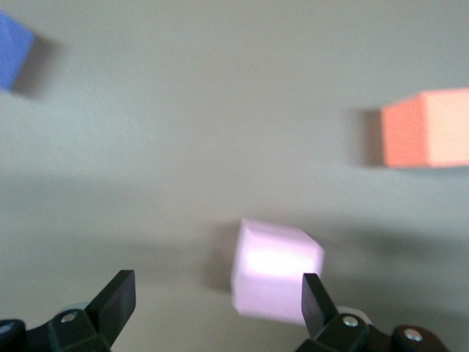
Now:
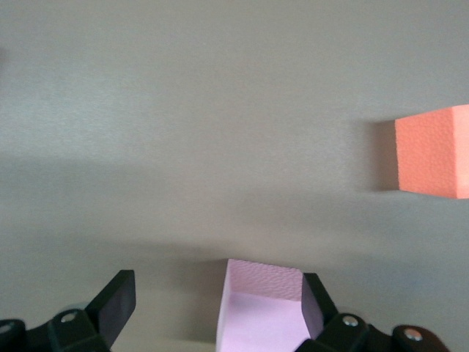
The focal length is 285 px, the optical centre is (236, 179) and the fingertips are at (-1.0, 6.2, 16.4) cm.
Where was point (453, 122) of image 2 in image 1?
[425, 106]
